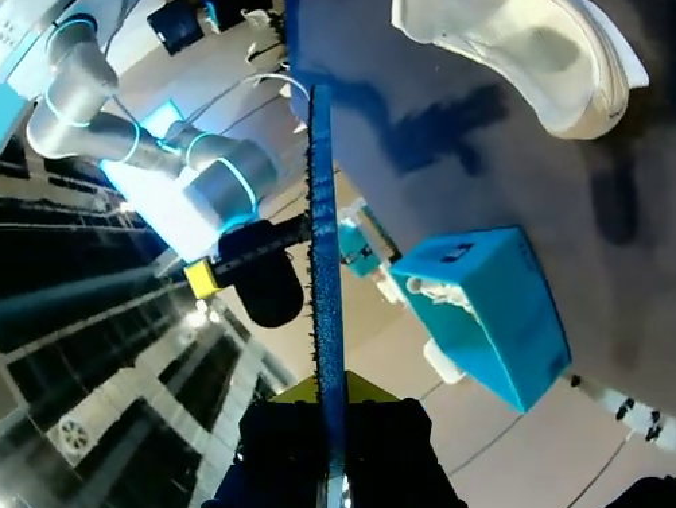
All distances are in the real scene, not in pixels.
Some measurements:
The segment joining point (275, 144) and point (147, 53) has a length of 69.7 inches.
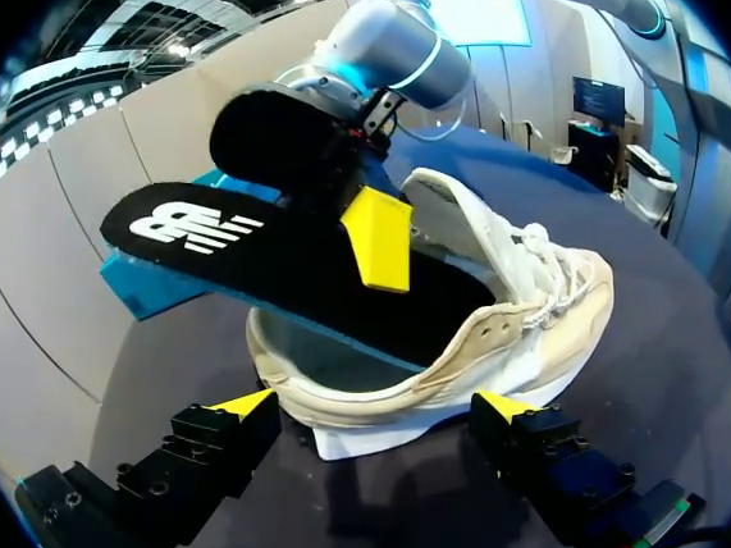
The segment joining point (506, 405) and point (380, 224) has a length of 3.3 inches.
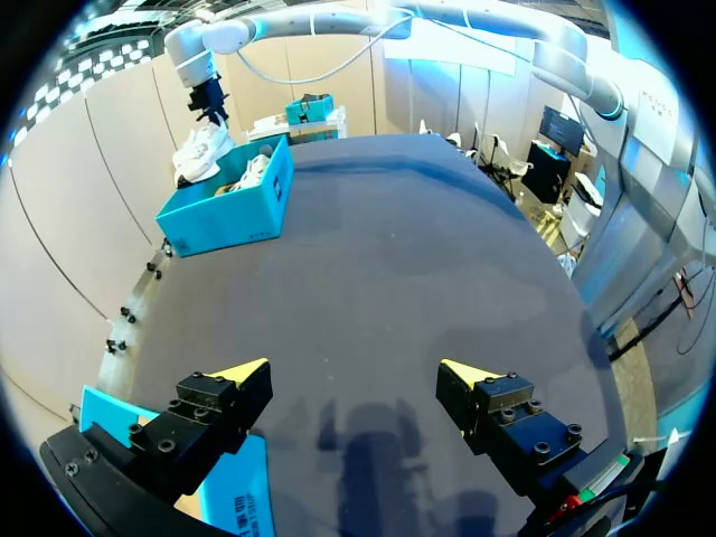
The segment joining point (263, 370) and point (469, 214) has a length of 22.6 inches.
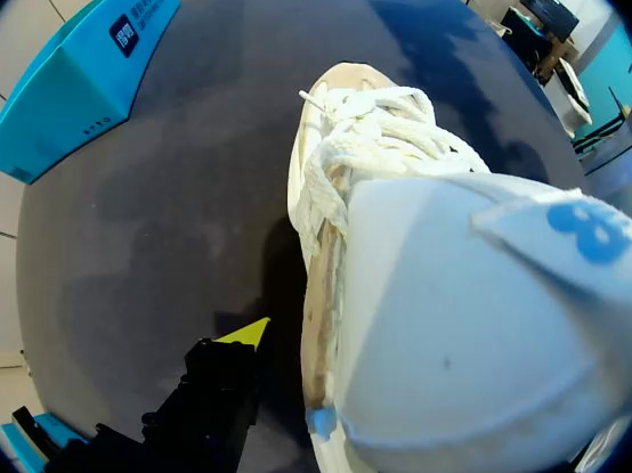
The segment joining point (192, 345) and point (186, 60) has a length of 12.4 inches.
